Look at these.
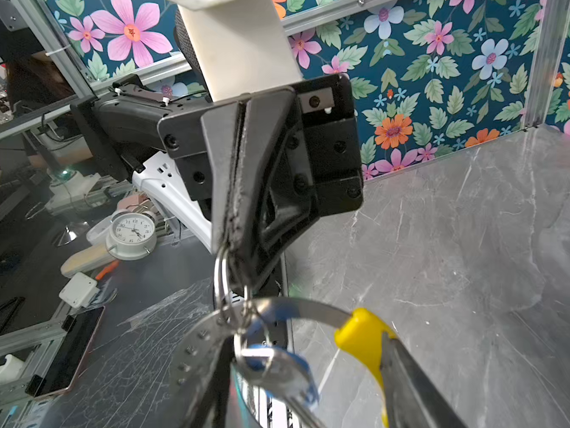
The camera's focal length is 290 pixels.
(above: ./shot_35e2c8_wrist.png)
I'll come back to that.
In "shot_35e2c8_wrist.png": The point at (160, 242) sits 82.4 centimetres from the camera.
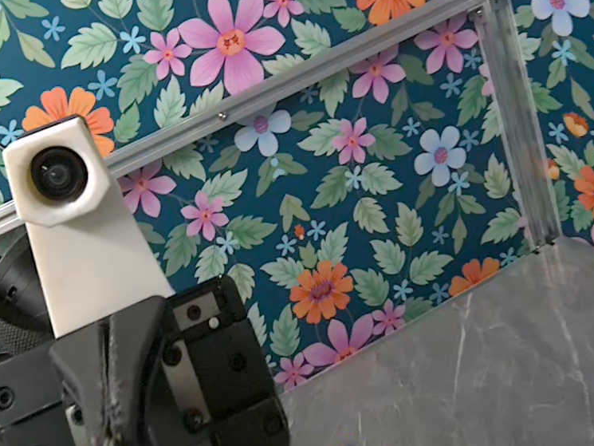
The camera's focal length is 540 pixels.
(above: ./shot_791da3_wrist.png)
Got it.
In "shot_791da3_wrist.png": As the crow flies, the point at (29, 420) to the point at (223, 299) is 8.6 centimetres.
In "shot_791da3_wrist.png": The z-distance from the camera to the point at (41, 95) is 64.8 centimetres.
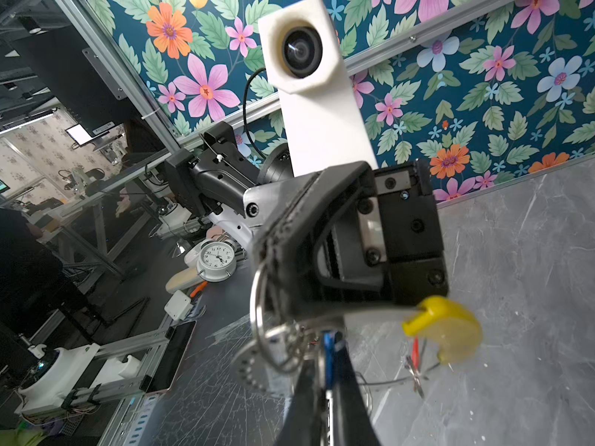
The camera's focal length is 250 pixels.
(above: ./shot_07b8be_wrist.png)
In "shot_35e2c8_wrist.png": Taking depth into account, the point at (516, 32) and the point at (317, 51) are 47.5 centimetres apart.
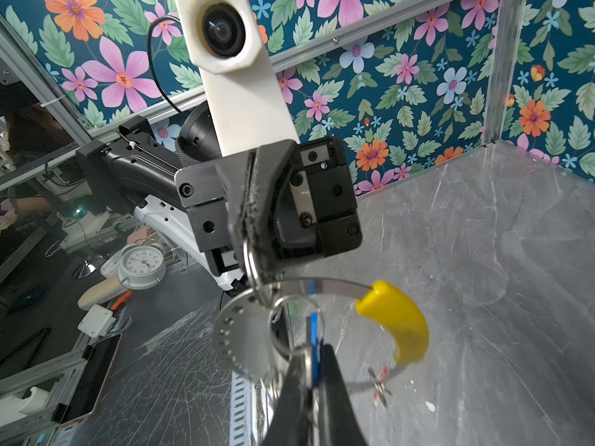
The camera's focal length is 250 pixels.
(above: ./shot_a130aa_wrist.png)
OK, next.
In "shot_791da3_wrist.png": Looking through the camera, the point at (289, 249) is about 84.0 centimetres away.
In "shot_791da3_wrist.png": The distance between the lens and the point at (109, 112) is 68.7 centimetres.
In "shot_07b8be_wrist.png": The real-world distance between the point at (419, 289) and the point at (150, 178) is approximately 90.9 centimetres.
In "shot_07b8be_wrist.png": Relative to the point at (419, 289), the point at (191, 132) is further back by 54.1 centimetres.
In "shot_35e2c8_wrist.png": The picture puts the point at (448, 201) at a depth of 60.8 centimetres.
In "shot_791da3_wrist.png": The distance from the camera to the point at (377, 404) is 73.7 centimetres.
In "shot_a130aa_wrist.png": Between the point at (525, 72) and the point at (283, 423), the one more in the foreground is the point at (283, 423).
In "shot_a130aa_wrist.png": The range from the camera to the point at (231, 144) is 15.9 centimetres.
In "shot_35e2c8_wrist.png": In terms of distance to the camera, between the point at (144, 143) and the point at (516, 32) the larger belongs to the point at (516, 32).
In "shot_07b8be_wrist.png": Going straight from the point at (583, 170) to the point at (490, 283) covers 38.1 centimetres.
